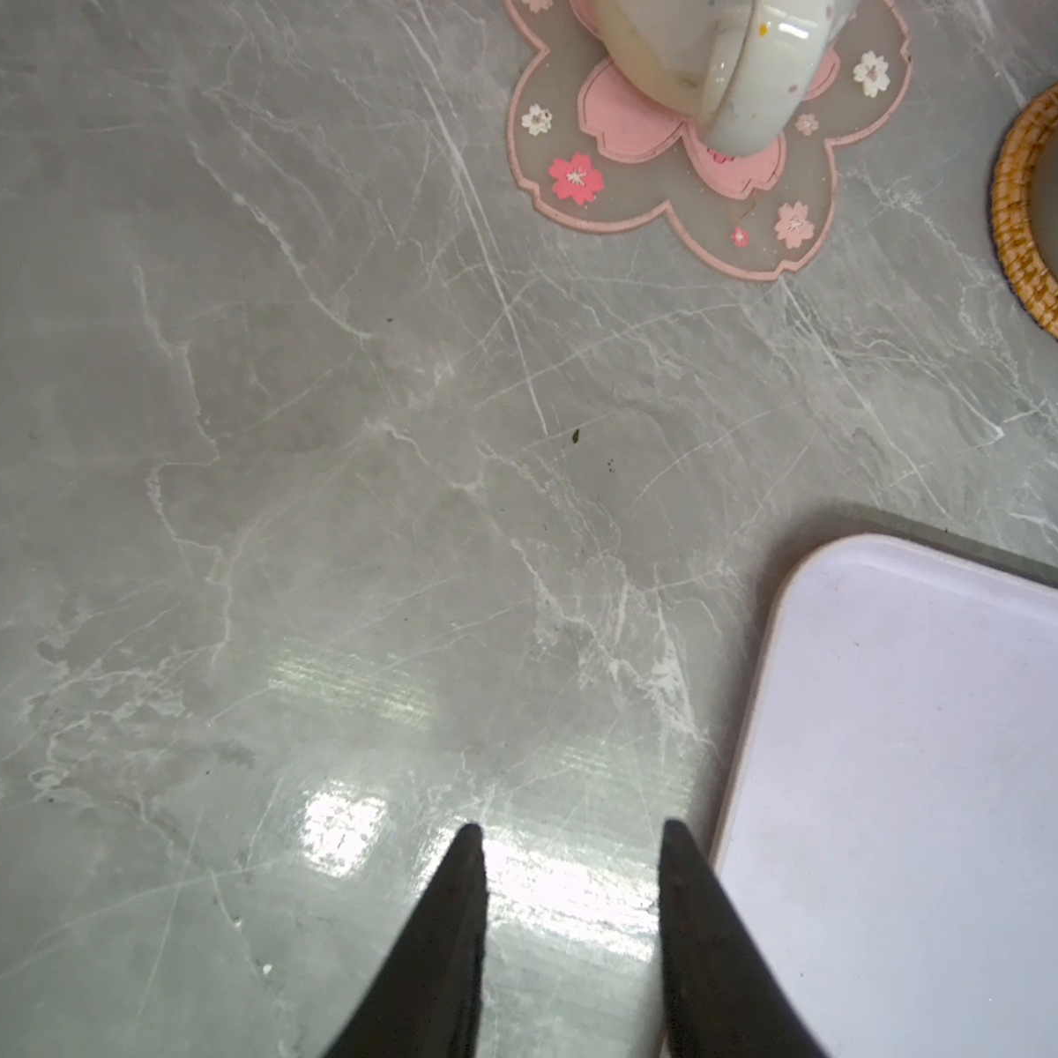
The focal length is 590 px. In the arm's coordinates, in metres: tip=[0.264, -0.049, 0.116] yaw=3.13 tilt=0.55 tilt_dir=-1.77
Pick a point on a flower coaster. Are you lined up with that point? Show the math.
Flower coaster: at (614, 163)
Going straight down, the gripper lands at: (532, 705)
Offset right in the picture ≈ 0.029 m
Offset up in the picture ≈ 0.176 m
Picture right, in the arm's axes = (cos(yaw), sin(yaw)) = (cos(3.13), sin(3.13)) = (-1.000, 0.012)
Picture up, in the arm's axes = (-sin(yaw), cos(yaw)) = (-0.012, -1.000)
Move = offset right * picture right + offset up * picture up = 0.029 * (-1.000, 0.012) + 0.176 * (-0.012, -1.000) = (-0.031, -0.176) m
Target = tip + move = (0.264, -0.049) + (-0.031, -0.176) = (0.233, -0.225) m
Distance to move = sqrt((-0.031)^2 + (-0.176)^2) = 0.179 m
Lined up (within 0.02 m)? 0.179 >= 0.02, so no
